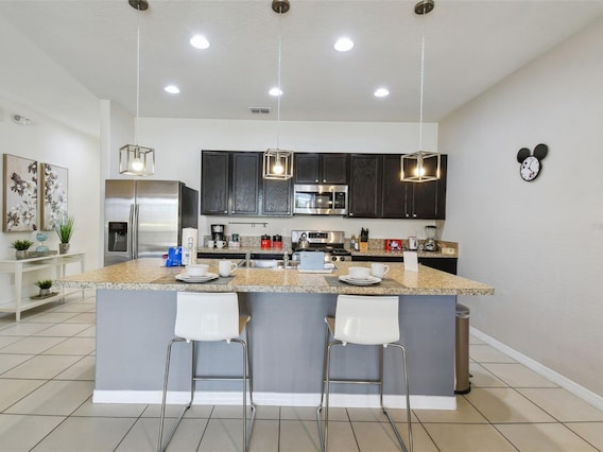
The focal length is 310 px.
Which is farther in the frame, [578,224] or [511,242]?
[511,242]

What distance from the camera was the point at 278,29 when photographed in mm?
2603

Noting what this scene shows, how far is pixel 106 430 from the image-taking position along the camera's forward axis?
75.6 inches

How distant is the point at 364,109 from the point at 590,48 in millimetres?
2337

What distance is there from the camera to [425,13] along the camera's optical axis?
7.87 feet

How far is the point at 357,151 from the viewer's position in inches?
195

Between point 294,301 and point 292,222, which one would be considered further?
point 292,222

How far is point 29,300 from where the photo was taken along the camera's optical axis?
410 cm

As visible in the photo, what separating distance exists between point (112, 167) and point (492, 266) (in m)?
5.01

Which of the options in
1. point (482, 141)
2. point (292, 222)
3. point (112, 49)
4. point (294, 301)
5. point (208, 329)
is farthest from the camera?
point (292, 222)

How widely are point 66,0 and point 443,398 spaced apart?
4.05m

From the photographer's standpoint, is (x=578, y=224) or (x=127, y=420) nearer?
(x=127, y=420)

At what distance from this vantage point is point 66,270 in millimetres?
5424

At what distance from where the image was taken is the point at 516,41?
2794mm

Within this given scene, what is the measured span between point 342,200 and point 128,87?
3.16 metres

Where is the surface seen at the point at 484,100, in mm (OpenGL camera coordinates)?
(2205, 1523, -3839)

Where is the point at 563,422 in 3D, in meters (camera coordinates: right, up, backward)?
(1.79, -1.35, -2.20)

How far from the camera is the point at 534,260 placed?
3.04 meters

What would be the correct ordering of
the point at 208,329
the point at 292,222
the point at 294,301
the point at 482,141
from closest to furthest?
the point at 208,329, the point at 294,301, the point at 482,141, the point at 292,222

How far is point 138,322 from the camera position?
219 centimetres

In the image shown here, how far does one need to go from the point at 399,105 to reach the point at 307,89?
135 centimetres

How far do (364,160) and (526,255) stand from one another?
2367mm

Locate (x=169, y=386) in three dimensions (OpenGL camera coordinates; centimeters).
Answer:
(-97, -117, -222)
